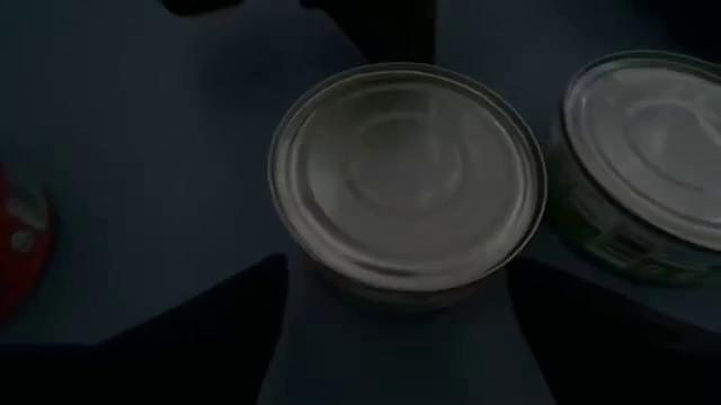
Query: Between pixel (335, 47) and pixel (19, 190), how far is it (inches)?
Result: 5.7 in
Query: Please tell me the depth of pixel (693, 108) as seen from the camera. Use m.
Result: 0.130 m
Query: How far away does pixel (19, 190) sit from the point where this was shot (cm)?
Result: 12.3 cm
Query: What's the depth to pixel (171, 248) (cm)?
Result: 13.4 cm
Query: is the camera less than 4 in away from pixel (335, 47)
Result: no
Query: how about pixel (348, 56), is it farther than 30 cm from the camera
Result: no
